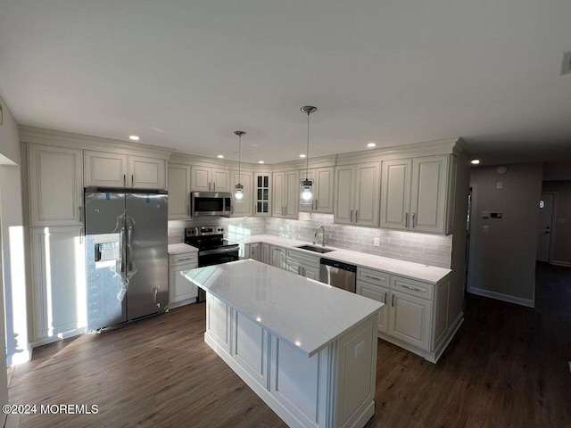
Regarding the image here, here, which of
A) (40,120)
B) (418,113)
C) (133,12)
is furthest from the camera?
(40,120)

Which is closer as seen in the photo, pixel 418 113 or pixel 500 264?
pixel 418 113

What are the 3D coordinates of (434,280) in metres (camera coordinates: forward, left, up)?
(2.68, -1.59, -0.71)

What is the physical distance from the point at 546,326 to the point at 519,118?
10.9 feet

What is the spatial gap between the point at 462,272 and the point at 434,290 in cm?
130

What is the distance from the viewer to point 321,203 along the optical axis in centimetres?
427

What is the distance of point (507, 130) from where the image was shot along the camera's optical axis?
2.42m

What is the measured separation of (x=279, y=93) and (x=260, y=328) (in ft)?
6.28

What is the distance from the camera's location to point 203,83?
159cm

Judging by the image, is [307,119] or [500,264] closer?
[307,119]

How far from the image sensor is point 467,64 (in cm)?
130

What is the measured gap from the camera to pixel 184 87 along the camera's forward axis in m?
1.65

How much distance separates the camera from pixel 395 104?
1.86 meters

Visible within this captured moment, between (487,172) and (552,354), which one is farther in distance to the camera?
(487,172)

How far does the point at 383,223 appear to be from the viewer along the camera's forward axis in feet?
11.3

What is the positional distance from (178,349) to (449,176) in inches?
144

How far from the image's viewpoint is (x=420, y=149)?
9.88 ft

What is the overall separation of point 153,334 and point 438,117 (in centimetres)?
391

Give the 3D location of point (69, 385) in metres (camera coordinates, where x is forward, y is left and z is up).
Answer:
(2.30, 1.99, -1.58)

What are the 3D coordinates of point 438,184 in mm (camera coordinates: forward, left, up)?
(2920, -1782, 348)

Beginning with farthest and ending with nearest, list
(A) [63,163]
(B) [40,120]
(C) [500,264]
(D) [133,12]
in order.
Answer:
(C) [500,264] → (A) [63,163] → (B) [40,120] → (D) [133,12]

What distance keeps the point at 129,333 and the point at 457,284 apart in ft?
14.2

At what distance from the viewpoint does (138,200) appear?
11.1 ft
